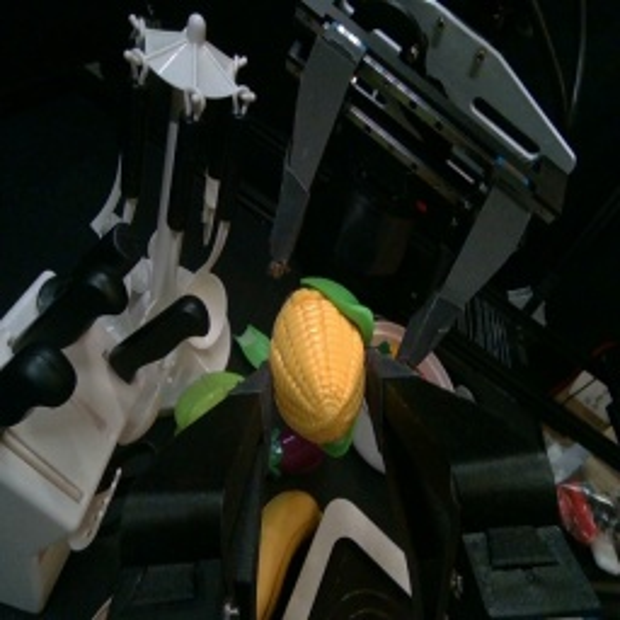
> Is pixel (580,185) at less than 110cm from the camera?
yes
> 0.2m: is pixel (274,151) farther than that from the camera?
yes
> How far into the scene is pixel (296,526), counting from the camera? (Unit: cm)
23.0cm
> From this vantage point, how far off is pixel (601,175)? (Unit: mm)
427mm
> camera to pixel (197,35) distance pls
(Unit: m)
0.188m
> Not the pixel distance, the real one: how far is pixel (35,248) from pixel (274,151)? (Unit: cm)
26.9cm
